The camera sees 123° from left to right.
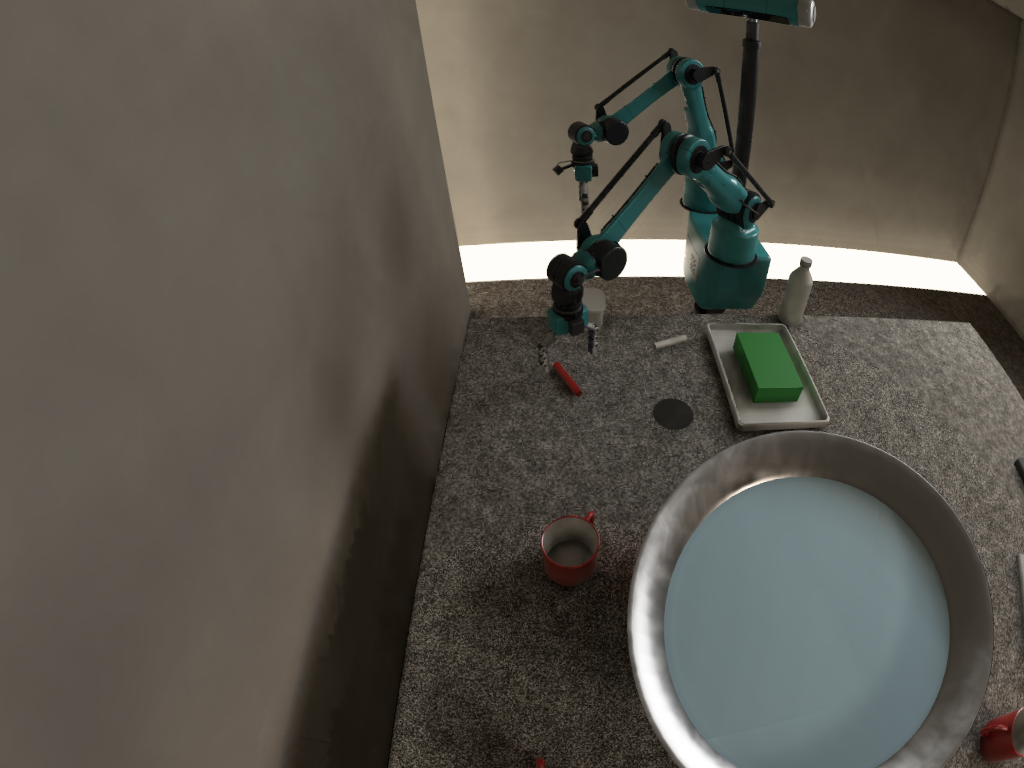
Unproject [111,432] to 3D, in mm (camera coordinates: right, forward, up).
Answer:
(-526, 468, -64)

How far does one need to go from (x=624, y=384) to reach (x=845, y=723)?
35.94 inches

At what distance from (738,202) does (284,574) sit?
4.688 feet

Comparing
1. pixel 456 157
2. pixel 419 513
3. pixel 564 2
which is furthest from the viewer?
pixel 456 157

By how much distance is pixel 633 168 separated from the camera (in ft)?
9.46

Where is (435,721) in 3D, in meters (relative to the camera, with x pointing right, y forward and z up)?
(-0.132, 0.672, -0.583)

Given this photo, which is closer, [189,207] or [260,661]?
[189,207]

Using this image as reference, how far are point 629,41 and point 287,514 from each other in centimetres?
293.1

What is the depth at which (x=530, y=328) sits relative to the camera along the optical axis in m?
1.37

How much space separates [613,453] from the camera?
1.04 m

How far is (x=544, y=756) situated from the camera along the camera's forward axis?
0.62m

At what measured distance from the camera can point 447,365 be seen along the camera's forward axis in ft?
7.48

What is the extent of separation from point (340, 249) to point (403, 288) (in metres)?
0.50

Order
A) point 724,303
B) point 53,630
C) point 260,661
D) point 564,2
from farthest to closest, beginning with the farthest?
point 564,2
point 724,303
point 260,661
point 53,630

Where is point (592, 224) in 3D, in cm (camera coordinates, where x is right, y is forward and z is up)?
(57.1, 322.1, 113.2)

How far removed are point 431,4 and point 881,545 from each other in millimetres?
3186

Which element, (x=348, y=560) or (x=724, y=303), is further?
(x=724, y=303)

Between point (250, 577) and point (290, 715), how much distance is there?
0.35 metres

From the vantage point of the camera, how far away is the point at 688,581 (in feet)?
2.37

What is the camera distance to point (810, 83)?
2232mm

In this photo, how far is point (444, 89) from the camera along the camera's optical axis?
2.58m

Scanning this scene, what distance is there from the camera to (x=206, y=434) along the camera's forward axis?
2.193 ft
